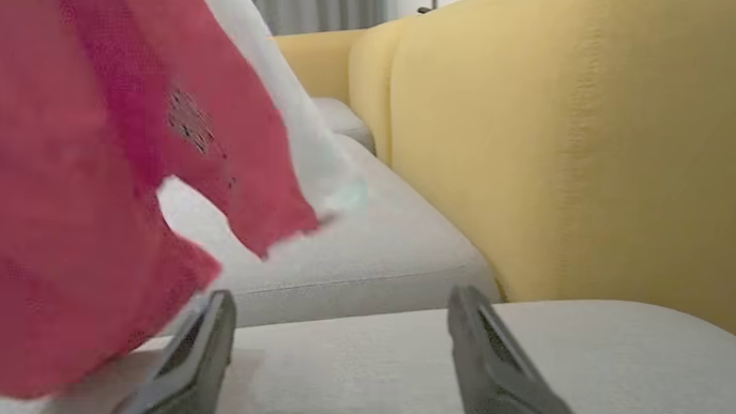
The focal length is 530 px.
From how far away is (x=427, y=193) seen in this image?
112.5 centimetres

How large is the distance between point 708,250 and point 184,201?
74.3 centimetres

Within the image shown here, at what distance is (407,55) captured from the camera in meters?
1.35

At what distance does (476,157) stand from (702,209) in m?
0.30

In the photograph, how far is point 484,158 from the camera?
0.77 meters

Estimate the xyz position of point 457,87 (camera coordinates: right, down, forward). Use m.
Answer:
(0.145, -0.195, 0.904)

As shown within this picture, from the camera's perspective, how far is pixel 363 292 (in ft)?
2.11

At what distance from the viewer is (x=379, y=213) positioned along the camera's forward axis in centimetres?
81.2

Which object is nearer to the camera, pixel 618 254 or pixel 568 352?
pixel 568 352

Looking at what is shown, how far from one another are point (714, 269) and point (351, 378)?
0.47 meters

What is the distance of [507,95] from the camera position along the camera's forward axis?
2.247 ft

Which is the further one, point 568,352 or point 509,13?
point 509,13

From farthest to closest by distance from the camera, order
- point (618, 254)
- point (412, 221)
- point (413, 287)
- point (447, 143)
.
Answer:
point (447, 143)
point (412, 221)
point (413, 287)
point (618, 254)

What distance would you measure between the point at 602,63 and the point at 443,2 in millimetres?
1708

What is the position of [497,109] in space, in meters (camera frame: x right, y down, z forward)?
(0.169, -0.126, 0.721)

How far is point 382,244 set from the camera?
705 millimetres

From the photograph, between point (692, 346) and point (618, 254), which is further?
point (618, 254)

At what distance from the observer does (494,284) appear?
0.69 meters

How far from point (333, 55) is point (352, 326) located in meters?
2.46

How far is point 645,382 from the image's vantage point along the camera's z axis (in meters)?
0.36

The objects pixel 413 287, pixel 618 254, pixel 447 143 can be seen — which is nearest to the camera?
pixel 618 254

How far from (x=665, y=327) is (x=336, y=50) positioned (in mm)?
2490

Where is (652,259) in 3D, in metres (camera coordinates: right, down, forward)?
(0.310, 0.058, 0.592)
